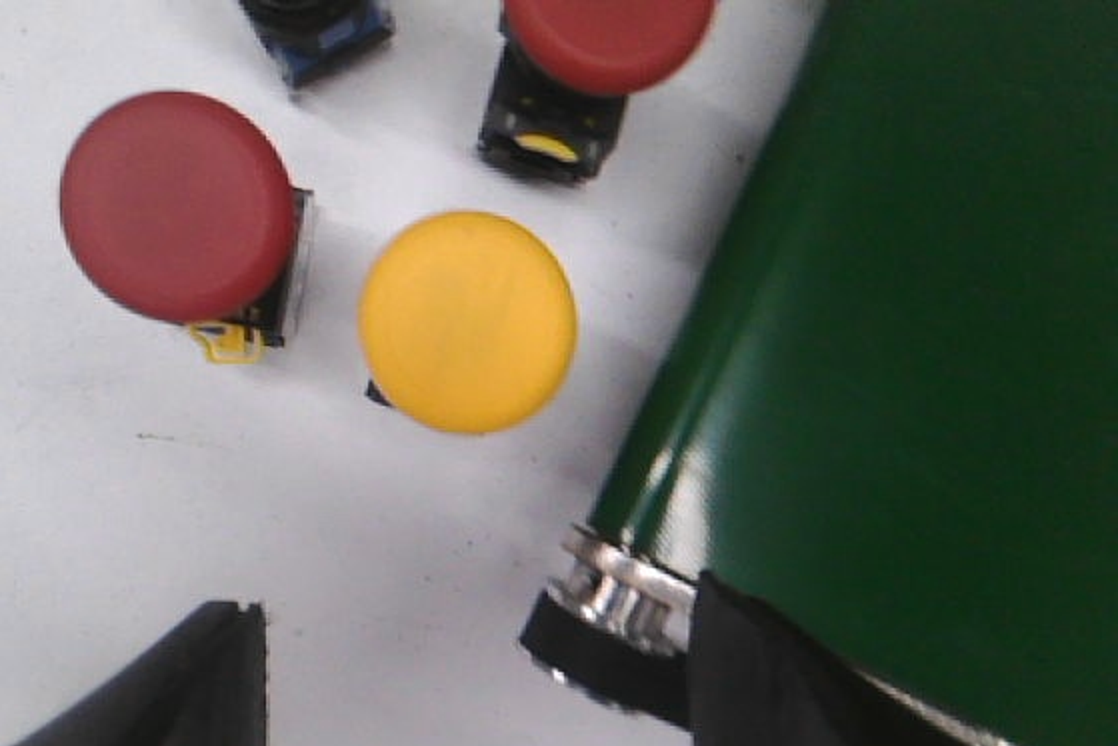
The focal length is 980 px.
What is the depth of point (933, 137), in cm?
18.0
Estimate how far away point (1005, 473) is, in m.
0.182
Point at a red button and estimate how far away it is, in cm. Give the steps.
Location: (179, 215)
Opposite edges: (61, 207), (293, 207)
Size in pixels = 293 - 61 = 232 px
True size ~ 3.8 cm
Depth = focal length * true size / size in pixels = 980 * 3.8 / 232 = 16.1 cm
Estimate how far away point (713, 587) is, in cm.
12.4
